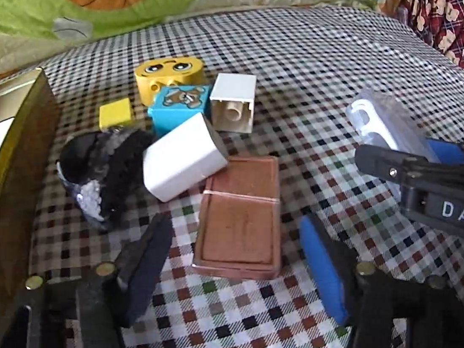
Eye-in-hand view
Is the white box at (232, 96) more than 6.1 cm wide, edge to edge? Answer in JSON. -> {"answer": false}
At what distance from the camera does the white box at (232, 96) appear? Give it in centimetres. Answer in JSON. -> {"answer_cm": 18.1}
